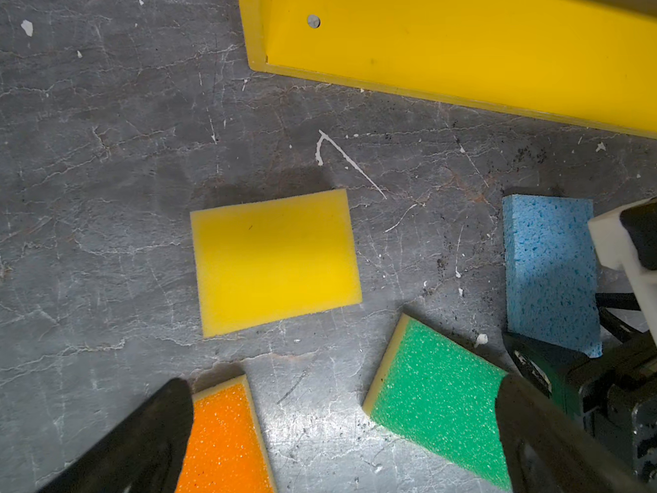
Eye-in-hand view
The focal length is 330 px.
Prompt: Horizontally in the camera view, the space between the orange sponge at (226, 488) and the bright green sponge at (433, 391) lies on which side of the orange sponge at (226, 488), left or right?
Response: right

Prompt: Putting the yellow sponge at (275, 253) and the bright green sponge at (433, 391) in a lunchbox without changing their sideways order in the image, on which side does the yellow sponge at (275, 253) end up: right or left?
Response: left

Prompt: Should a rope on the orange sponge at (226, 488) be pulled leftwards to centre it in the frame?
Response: no

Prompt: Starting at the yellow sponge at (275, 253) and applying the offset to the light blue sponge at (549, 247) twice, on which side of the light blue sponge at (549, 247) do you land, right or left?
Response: right

